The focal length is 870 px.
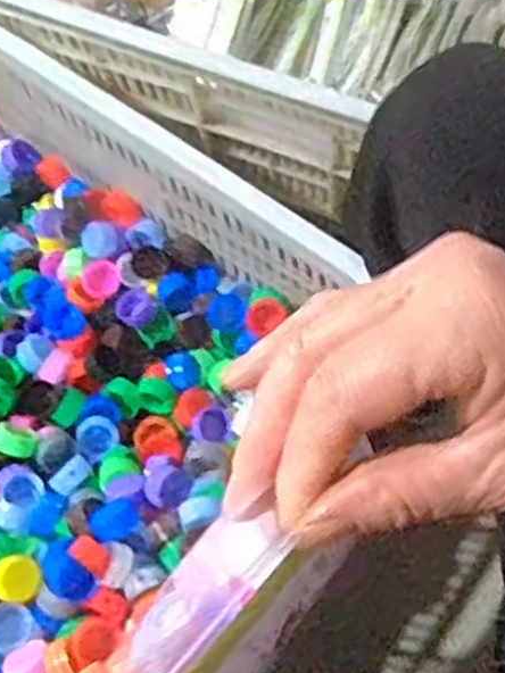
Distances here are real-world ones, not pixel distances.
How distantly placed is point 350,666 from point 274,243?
0.411 metres

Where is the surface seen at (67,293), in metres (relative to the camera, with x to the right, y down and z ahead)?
(-0.162, -0.039, 0.783)

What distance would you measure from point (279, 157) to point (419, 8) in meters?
0.207

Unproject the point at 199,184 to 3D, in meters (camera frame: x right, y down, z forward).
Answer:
(-0.040, -0.117, 0.663)

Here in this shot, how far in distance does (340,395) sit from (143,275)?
0.596 meters

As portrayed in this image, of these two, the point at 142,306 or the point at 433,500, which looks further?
the point at 142,306

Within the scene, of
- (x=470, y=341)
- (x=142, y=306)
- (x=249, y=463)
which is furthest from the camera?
(x=142, y=306)

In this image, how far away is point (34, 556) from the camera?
2.196 ft

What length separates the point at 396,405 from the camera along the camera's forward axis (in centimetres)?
20.8

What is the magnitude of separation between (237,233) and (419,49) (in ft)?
0.930

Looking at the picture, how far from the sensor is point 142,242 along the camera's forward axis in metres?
0.792

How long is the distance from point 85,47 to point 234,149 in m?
0.159

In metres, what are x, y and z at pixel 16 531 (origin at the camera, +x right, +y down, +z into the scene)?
(-0.175, 0.145, 0.677)

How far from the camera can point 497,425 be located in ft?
0.703

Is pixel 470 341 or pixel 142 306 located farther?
pixel 142 306

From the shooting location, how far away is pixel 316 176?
807 millimetres

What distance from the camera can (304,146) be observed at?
0.758 metres

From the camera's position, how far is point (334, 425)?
0.701 feet

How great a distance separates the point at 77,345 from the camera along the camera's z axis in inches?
30.40

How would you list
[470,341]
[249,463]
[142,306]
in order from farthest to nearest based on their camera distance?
[142,306] → [249,463] → [470,341]

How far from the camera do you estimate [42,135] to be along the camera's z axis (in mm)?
815

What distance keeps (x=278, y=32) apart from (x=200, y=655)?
76.4 centimetres
